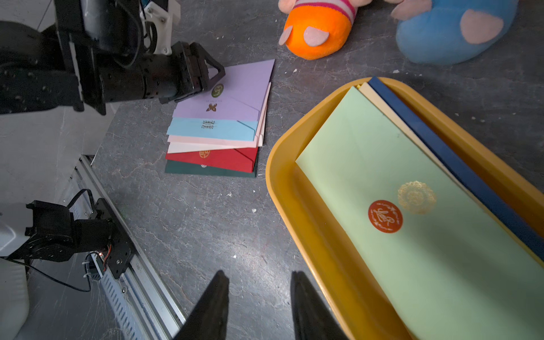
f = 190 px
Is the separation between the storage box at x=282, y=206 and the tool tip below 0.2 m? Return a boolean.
True
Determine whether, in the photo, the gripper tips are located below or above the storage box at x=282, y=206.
In the photo, the gripper tips are below the storage box at x=282, y=206.
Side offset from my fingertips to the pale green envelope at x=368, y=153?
That's 10.1 cm right.
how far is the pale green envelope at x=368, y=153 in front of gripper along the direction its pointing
The pale green envelope at x=368, y=153 is 11.0 cm ahead.
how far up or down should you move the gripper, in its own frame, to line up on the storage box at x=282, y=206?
Move the gripper 3.8 cm down.
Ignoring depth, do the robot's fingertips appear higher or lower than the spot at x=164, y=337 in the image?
The robot's fingertips are higher in the image.
